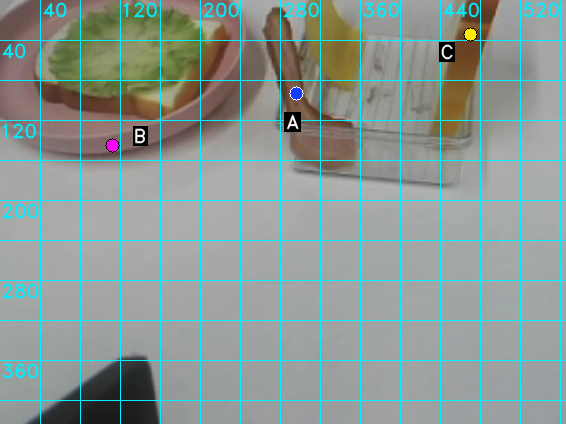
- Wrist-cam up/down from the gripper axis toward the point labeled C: up
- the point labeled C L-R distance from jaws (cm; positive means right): 6.2
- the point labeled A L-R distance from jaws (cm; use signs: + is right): -5.1
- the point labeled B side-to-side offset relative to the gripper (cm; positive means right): -18.1
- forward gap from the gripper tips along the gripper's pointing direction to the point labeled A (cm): 35.5
